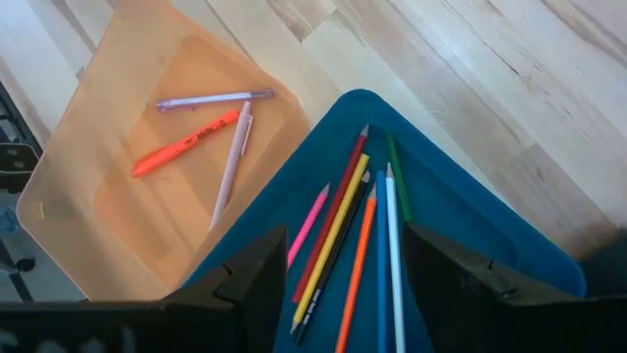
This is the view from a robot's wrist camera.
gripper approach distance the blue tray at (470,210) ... 13.2 cm
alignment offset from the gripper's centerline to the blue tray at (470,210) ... right by 11.5 cm; down by 5.7 cm
